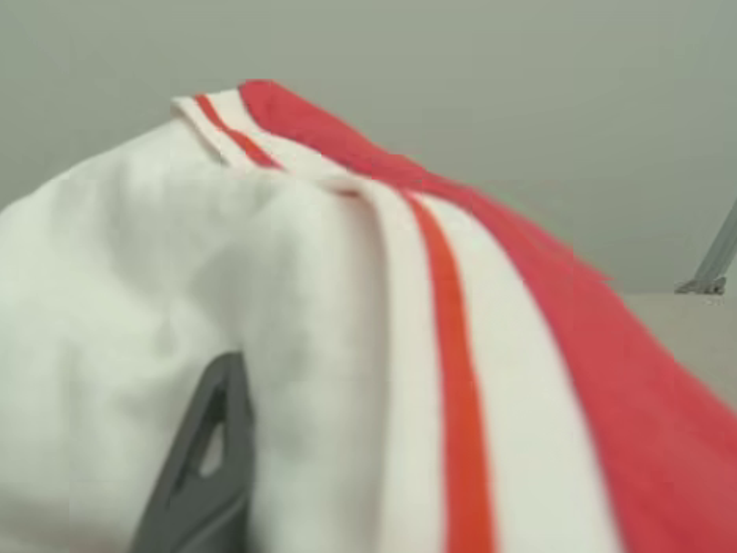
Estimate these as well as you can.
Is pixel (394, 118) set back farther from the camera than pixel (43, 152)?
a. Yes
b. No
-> a
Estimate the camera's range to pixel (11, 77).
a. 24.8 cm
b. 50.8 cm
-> b
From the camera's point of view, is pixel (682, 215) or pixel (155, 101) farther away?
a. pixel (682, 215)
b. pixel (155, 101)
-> a
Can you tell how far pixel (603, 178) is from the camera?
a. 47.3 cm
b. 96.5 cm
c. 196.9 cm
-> b
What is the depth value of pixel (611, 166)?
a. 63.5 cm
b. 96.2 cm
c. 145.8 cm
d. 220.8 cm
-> b
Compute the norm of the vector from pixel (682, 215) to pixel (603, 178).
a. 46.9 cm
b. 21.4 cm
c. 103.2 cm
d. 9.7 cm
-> b
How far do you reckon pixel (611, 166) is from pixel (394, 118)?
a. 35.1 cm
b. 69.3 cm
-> a
